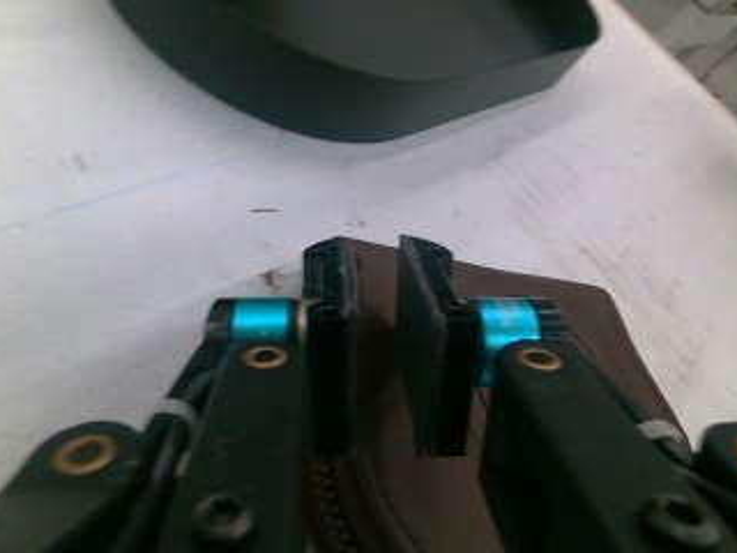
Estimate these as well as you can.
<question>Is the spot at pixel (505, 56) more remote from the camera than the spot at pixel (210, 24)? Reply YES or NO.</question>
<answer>YES</answer>
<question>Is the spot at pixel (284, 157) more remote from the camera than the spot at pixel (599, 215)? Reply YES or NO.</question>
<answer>NO</answer>
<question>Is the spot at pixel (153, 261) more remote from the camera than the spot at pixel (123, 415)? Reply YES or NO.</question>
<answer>YES</answer>
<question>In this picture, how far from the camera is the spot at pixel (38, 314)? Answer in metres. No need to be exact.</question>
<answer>Close to 0.10 metres.</answer>
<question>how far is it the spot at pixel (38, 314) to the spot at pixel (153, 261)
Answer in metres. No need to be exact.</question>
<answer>I'd say 0.03 metres.</answer>
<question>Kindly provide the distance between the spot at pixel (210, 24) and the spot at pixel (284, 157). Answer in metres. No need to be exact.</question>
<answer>Close to 0.04 metres.</answer>
